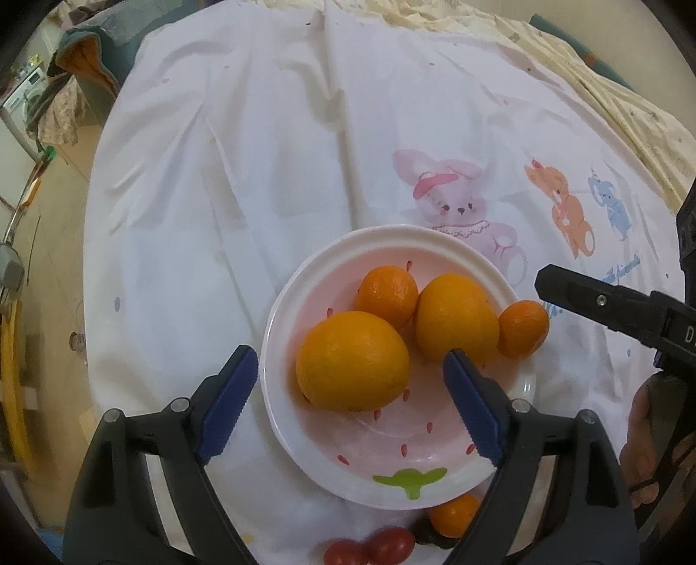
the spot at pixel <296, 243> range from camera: 7.5 in.
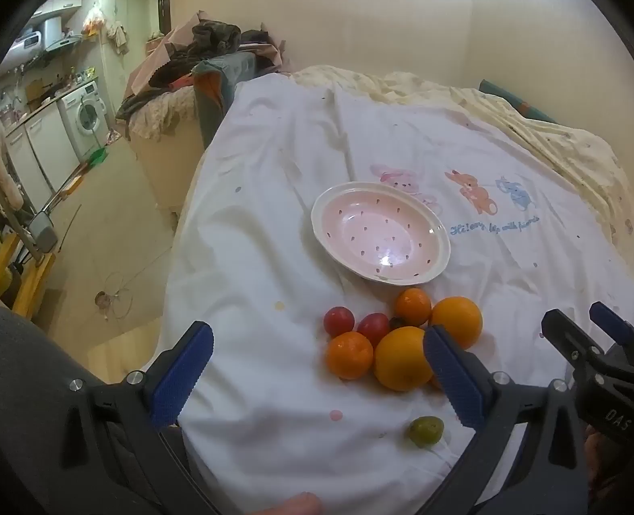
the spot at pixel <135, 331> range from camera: 20.9 in.
